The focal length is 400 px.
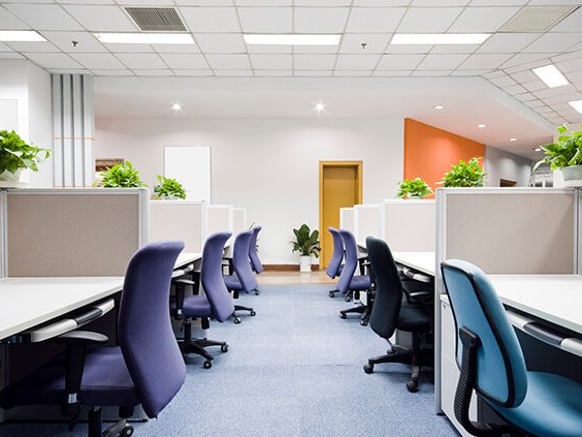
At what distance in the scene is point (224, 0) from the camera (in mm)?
3374

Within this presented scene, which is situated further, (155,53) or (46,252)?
(155,53)

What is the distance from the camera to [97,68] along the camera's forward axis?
492 centimetres

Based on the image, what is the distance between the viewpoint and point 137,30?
390 cm

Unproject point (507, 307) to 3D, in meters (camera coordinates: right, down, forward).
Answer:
(0.66, 0.27, 1.24)

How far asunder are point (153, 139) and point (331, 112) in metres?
2.94

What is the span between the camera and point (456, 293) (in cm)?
107

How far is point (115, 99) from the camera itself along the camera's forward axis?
5.56 m

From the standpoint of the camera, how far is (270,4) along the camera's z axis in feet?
11.3

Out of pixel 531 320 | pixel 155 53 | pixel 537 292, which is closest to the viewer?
pixel 531 320

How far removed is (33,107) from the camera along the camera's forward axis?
15.6ft

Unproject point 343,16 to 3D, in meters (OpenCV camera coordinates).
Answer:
(0.48, -1.85, 3.68)

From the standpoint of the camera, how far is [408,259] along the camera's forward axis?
7.22 feet

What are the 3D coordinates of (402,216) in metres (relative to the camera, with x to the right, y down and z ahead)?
(0.80, -0.02, 2.88)

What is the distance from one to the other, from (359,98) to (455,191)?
4189mm

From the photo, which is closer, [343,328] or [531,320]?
[531,320]

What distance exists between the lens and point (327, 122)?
6613 mm

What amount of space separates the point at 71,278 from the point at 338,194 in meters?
5.48

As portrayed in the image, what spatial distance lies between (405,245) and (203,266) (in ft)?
4.96

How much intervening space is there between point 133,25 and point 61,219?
2846 mm

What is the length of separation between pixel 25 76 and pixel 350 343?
4714 millimetres

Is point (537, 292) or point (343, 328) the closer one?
point (537, 292)

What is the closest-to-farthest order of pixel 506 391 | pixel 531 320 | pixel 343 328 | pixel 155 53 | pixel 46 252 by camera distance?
pixel 506 391 < pixel 531 320 < pixel 46 252 < pixel 343 328 < pixel 155 53
